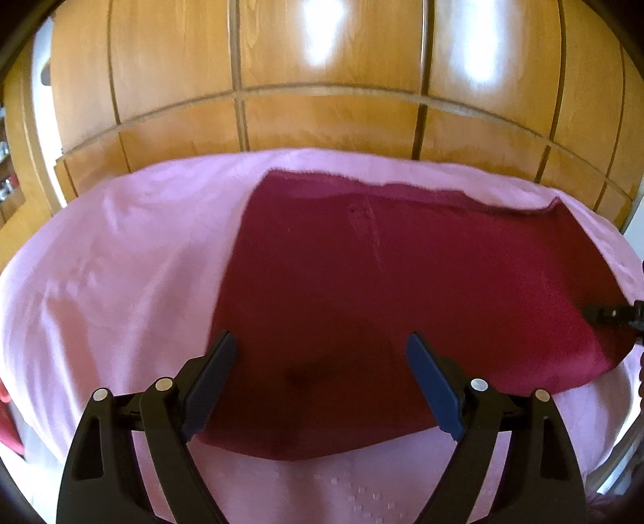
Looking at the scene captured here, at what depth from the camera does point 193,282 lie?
0.740 feet

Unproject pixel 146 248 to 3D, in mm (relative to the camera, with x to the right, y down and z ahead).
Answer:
(-229, -23, 261)

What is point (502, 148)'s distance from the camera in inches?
17.35

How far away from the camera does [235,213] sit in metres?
0.307

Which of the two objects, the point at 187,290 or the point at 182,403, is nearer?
the point at 182,403

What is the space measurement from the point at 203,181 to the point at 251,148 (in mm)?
192

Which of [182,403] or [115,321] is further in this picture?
[115,321]

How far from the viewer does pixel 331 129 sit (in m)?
0.477

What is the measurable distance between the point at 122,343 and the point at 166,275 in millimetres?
89

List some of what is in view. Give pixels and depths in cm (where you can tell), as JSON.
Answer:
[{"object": "pink bed cover", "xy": [121, 262], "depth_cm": 24.3}, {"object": "dark red cloth", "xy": [403, 274]}]

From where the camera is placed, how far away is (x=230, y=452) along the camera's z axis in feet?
0.401

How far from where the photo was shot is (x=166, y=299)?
0.682 ft

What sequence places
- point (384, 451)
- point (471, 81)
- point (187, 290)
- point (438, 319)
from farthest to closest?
point (471, 81), point (187, 290), point (438, 319), point (384, 451)

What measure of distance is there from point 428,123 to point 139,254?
1.924ft

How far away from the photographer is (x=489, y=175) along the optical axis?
0.418 meters

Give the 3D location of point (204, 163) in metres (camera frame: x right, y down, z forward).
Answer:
(-0.238, -0.207, 0.426)

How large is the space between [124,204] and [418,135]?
62.0 centimetres

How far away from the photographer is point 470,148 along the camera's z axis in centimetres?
46.3
